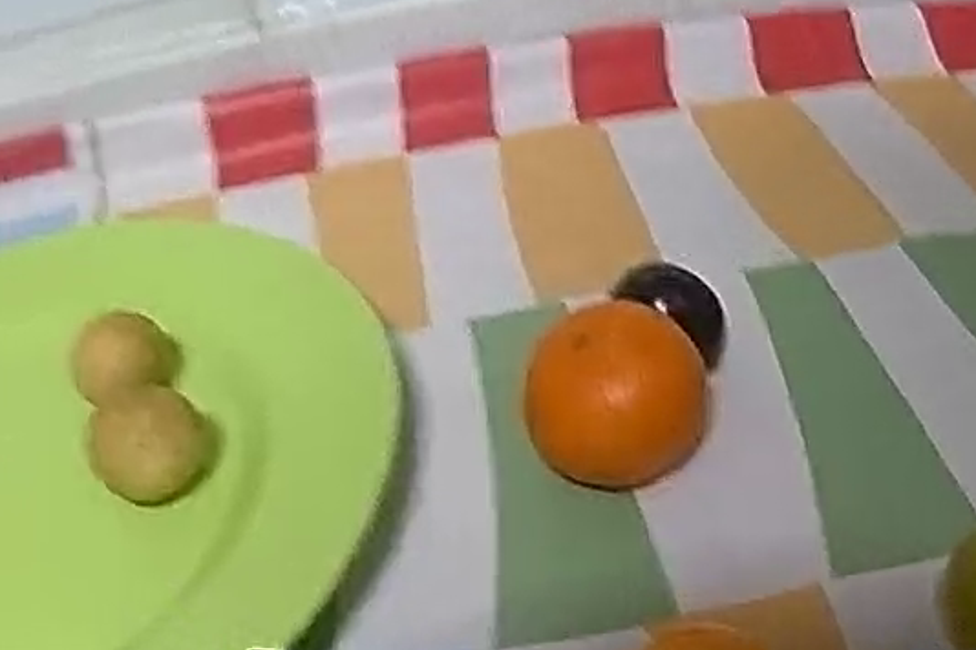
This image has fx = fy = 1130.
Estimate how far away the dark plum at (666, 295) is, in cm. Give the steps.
Actual size ≈ 2.9 cm
Edge pixels: (631, 267), (724, 340)
Size in the image = √((724 − 631)² + (340 − 267)²) = 118 px
Distance from the camera = focal length × actual size / size in the image = 1130 × 2.9 / 118 = 27.8 cm
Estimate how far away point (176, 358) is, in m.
0.292
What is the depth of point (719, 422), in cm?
26.8
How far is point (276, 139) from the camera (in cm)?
39.2
